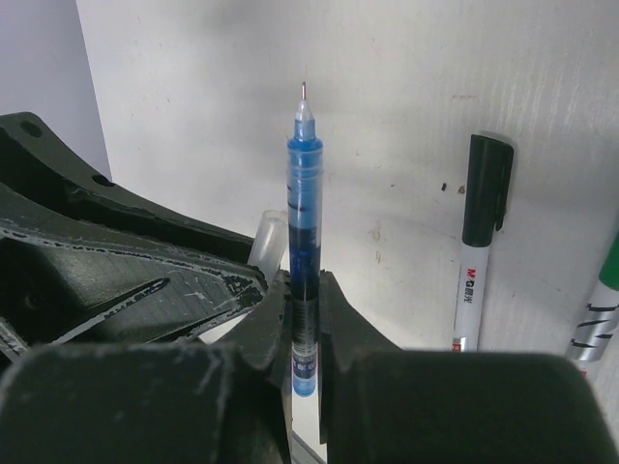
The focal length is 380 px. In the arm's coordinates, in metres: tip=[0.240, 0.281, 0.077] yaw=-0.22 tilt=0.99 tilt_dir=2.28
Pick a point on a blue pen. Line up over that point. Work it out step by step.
Blue pen: pixel (304, 145)
Going straight down, the gripper lands at: (307, 279)
Gap right in the image: about 0.031 m
Gap up in the image: about 0.057 m
Image right, in the arm's axes = (cos(yaw), sin(yaw)) = (cos(-0.22), sin(-0.22)) = (0.976, -0.218)
Image up, in the arm's axes = (-sin(yaw), cos(yaw)) = (0.218, 0.976)
Move = gap right * image right + gap up * image up = 0.031 * (0.976, -0.218) + 0.057 * (0.218, 0.976) = (0.043, 0.049) m
New position = tip + move = (0.240, 0.281) + (0.043, 0.049) = (0.283, 0.330) m
Distance to move = sqrt(0.043^2 + 0.049^2) = 0.065 m
Already lined up (within 0.02 m)? 0.065 >= 0.02, so no
